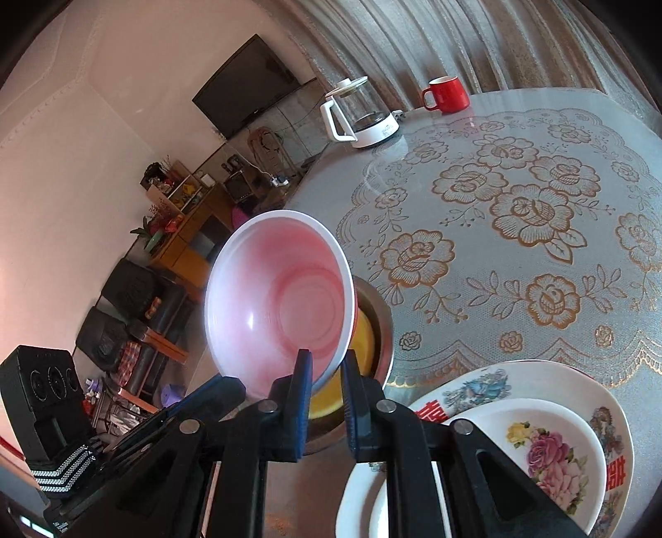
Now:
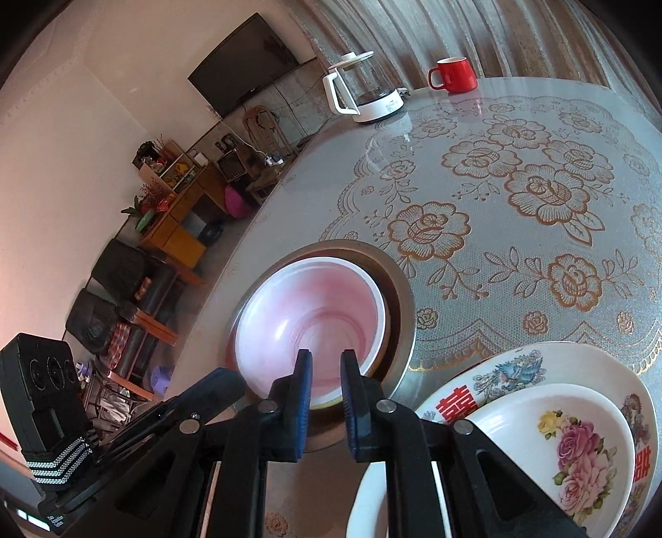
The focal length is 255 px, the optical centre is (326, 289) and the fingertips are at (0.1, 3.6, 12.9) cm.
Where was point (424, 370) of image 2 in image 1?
[407, 386]
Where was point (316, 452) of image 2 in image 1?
[315, 454]
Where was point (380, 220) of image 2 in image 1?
[373, 249]
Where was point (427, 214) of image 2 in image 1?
[416, 242]
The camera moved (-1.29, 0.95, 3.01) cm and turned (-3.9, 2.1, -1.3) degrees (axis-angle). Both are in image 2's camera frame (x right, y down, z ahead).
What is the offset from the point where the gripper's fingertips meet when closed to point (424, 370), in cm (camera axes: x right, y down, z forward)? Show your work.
Same point in image 1: (407, 386)
Lens distortion: small
Corrected for the turn = (407, 386) rotated by (3.9, -2.1, 1.3) degrees = (393, 367)
Shift in x = 393 − 424 = -31 px
Pixels from centre = 393 − 326 = 67 px
Depth = (focal length × move right − pixels from centre × move ahead) / shift = (255 × (-1.29) − 67 × 3.01) / (-31) = (-328.95 − 201.67) / (-31) = -530.62 / (-31) = 17.1 cm
Right of the camera ≈ 7.2 cm
Down from the camera ≈ 5.9 cm
From the fingertips = (right, down, depth) − fingertips = (7.2, 5.9, 17.1) − (0.1, 3.6, 12.9) = (7.1, 2.3, 4.2) cm
Between the fingers? no
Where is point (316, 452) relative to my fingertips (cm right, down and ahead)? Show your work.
Same point in image 1: (315, 454)
Lens distortion: too large to triangulate
Depth ≈ 16.2 cm
Right of the camera ≈ -0.7 cm
Down from the camera ≈ 12.2 cm
From the fingertips = (right, down, depth) − fingertips = (-0.7, 12.2, 16.2) − (0.1, 3.6, 12.9) = (-0.8, 8.6, 3.3) cm
Between the fingers? no
